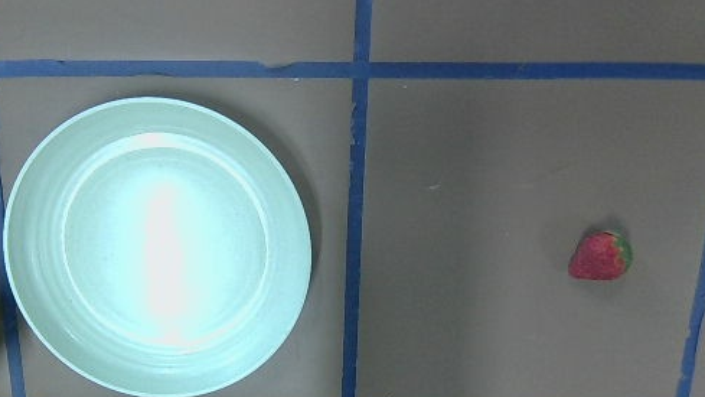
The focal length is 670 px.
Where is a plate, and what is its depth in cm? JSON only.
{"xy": [159, 244], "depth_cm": 44.9}
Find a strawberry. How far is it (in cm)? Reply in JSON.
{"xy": [601, 256], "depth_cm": 42.9}
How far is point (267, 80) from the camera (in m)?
0.426
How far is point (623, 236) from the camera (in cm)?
45.0
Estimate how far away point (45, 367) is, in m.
0.483
